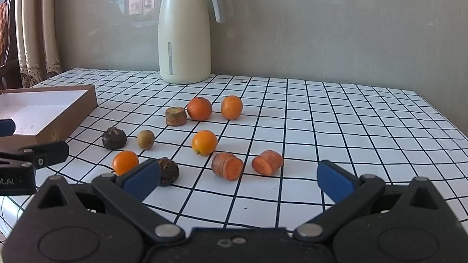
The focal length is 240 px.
Prompt: Which way would a fan aimed from the cream thermos jug at the brownish cut carrot stub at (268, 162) push the air, left or right as seen by the camera?
[A] right
[B] left
Response: A

Prompt: Would the claim 'the brownish cut carrot stub sits to the left of the cream thermos jug from the camera's view' be a mistake?
[A] no
[B] yes
Response: B

Prompt: Suppose a depth-based mist overlay is applied to the picture. Which of the brownish cut carrot stub or the cream thermos jug would be hidden less by the mist?
[A] the brownish cut carrot stub
[B] the cream thermos jug
Response: A

Prompt: Moving the brownish cut carrot stub and the cream thermos jug only sideways so that one eclipses the other as seen from the camera, which gets eclipsed, the brownish cut carrot stub or the cream thermos jug?
[A] the brownish cut carrot stub
[B] the cream thermos jug
Response: B

